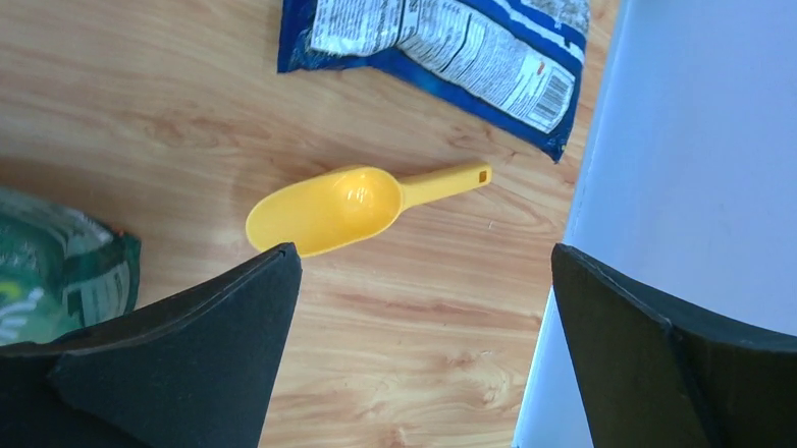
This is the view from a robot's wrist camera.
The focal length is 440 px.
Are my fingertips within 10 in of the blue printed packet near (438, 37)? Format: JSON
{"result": true}

